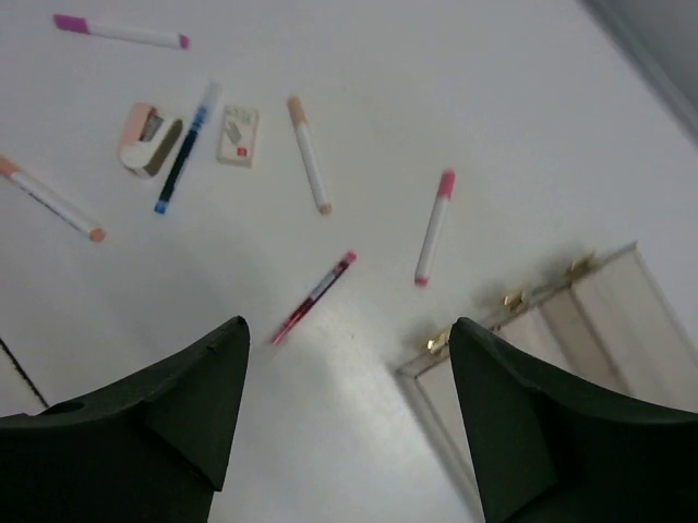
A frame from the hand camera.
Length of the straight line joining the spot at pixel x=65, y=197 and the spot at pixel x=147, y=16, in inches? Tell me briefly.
Close to 7.9 inches.
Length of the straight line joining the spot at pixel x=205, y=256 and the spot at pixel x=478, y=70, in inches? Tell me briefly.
Close to 13.8 inches.
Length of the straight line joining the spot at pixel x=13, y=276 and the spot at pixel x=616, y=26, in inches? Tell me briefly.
Close to 27.6 inches.
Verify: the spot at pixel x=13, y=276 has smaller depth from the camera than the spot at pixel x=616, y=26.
Yes.
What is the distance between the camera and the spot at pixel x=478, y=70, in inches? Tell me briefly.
The depth is 18.5 inches.
